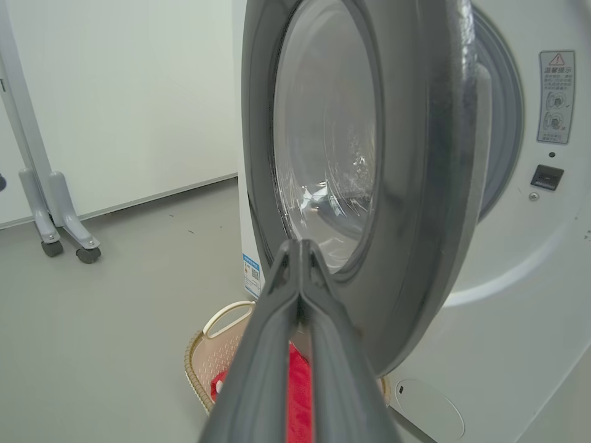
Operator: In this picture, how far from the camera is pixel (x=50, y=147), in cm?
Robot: Close to 81.0cm.
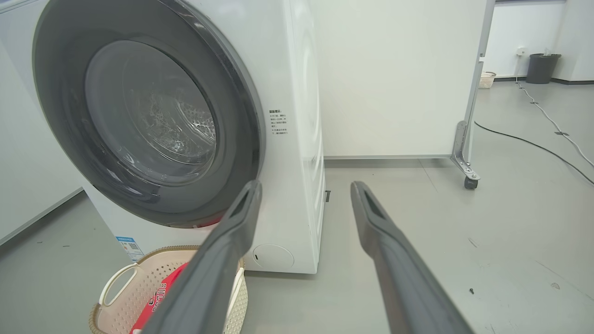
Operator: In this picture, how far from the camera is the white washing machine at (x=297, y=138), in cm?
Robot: Close to 40.3cm.
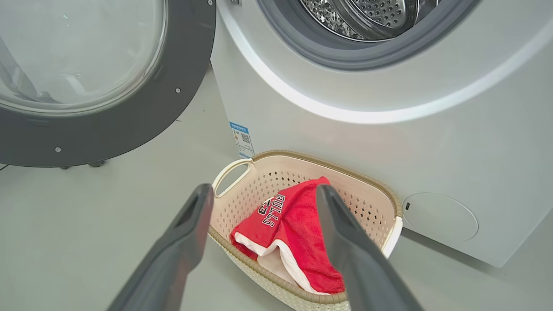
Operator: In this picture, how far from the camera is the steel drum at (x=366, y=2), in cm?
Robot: Close to 67.3cm.
